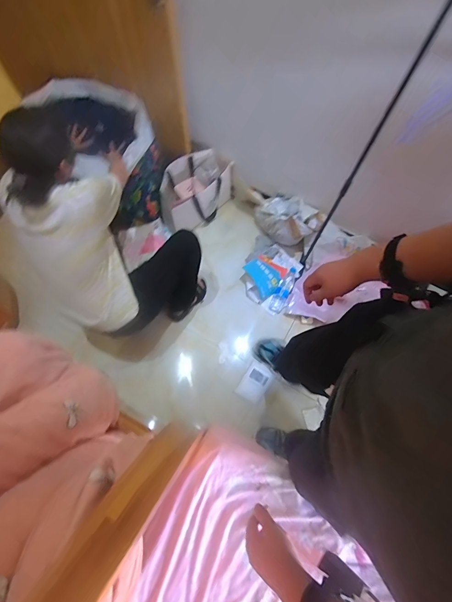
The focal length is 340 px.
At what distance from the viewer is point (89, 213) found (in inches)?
38.27

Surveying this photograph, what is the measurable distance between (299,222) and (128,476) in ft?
4.072

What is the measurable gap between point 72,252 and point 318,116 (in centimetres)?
106.9

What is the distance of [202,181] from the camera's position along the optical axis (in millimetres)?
1531

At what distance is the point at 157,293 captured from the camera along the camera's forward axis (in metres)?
1.482

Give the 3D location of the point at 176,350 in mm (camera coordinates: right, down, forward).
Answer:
(-227, 229, 1553)

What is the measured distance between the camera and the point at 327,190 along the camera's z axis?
167.5 cm

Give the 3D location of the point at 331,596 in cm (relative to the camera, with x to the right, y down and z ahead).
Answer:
(15.0, 42.1, 48.0)

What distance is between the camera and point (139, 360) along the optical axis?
151.6cm

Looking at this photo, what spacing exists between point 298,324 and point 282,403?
35.7 centimetres

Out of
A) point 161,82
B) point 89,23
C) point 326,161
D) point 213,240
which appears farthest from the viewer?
point 213,240

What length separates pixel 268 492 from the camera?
99.8 cm

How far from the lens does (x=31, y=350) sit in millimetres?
753

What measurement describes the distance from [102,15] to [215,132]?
0.581 m

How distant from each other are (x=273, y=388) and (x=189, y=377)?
1.268ft

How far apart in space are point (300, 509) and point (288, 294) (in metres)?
0.880

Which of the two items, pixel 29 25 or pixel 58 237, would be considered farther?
pixel 29 25

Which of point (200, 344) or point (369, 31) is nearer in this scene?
point (369, 31)

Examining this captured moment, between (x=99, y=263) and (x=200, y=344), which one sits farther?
(x=200, y=344)

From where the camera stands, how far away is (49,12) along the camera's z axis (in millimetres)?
1176

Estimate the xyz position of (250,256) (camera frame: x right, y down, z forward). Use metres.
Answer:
(0.128, -0.229, 1.733)

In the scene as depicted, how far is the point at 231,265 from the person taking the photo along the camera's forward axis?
172.8 cm

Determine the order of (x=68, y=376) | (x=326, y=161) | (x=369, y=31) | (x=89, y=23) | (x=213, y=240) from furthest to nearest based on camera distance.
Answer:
1. (x=213, y=240)
2. (x=326, y=161)
3. (x=89, y=23)
4. (x=369, y=31)
5. (x=68, y=376)
